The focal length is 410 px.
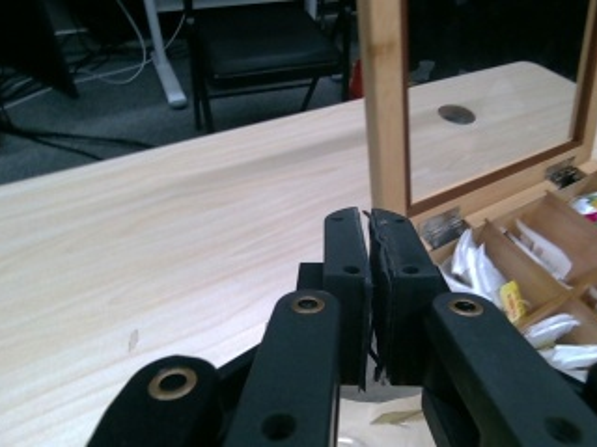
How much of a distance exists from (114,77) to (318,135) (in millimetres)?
1760

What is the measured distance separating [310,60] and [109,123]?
927 mm

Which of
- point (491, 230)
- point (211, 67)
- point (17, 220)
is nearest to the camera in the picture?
point (491, 230)

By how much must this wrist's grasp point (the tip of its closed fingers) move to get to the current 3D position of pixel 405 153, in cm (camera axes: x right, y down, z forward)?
(4.6, -5.0, 12.8)

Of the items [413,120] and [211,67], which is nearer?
[413,120]

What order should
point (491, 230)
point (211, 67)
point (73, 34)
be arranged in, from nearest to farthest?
point (491, 230) < point (211, 67) < point (73, 34)

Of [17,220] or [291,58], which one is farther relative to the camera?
[291,58]

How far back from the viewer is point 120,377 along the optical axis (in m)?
0.28

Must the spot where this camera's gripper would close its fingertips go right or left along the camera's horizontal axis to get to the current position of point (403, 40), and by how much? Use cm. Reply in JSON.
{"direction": "right", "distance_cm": 3.8}

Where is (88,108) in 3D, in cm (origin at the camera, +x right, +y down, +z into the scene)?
(-85.1, -46.7, 171.4)

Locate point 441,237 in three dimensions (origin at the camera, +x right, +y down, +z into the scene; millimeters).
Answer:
(98, 10, 270)

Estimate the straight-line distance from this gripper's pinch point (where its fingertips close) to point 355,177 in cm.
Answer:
32.4

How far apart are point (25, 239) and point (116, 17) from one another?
2046 mm

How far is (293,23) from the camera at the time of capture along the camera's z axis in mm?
1276

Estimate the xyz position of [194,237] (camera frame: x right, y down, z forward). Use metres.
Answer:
(-0.091, 0.012, 0.367)

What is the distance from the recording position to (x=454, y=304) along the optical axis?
0.238 ft

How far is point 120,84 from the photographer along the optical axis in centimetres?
185.9

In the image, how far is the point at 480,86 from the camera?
0.855 feet

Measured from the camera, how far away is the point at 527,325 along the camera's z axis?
0.22 meters

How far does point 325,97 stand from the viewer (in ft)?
5.47

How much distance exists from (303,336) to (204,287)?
27.6cm

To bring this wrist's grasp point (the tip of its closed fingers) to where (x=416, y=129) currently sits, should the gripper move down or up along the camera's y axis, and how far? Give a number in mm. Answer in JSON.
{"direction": "up", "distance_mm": 65}

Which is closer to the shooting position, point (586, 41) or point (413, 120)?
point (413, 120)

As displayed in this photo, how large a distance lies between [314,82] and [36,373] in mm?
1420

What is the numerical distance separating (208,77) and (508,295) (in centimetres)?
103.4

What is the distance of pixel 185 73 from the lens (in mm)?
1926

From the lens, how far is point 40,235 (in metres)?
0.37
